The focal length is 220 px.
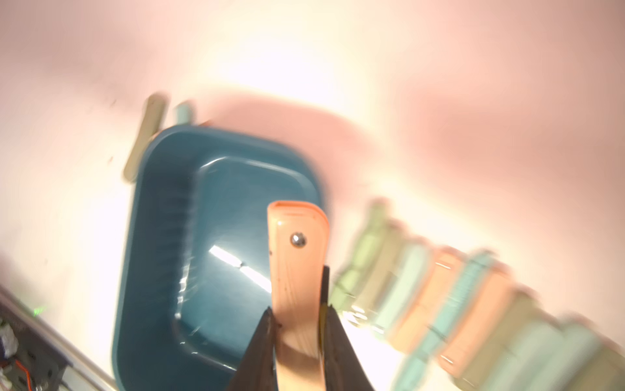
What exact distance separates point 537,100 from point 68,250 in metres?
0.54

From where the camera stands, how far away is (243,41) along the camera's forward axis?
23.3cm

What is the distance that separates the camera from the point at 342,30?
217 mm

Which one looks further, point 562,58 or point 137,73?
point 137,73

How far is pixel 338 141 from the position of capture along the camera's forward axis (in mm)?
221

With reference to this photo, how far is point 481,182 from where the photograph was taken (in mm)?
203

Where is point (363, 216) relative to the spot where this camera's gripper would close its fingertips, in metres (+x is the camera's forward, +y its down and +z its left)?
(0.122, -0.032, -0.058)

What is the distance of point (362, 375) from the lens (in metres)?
0.06

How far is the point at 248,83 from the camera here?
0.767 feet

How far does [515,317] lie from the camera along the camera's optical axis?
195 millimetres

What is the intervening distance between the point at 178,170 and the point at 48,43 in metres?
0.24

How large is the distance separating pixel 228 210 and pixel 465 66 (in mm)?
266

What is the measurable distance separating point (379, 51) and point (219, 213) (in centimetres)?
22.4

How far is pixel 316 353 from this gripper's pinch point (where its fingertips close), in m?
0.01

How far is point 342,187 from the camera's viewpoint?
221 mm

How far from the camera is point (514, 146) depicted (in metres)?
0.20

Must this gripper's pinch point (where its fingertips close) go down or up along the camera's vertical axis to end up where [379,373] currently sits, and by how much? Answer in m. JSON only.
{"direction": "down", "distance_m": 0.117}

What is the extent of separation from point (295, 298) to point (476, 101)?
23.2 cm

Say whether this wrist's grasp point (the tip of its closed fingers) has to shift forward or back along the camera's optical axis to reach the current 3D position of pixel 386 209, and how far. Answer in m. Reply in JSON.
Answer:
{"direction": "forward", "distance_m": 0.119}

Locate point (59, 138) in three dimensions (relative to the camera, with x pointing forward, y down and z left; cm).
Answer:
(27.5, -6.7, 30.9)

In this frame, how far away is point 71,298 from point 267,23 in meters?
0.40

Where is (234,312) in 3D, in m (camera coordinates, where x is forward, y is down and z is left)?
(0.242, 0.121, 0.077)

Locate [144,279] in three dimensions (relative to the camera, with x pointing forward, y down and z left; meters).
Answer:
(0.213, 0.076, 0.156)

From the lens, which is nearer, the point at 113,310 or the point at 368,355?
the point at 368,355

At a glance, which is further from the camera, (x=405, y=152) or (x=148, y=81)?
(x=148, y=81)
